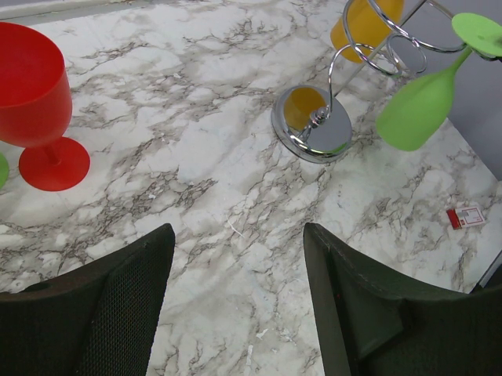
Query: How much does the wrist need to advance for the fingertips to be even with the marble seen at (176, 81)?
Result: The marble seen at (176, 81) is 35.6 centimetres ahead.
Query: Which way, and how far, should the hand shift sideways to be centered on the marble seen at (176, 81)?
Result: 10.9 centimetres left, more or less.
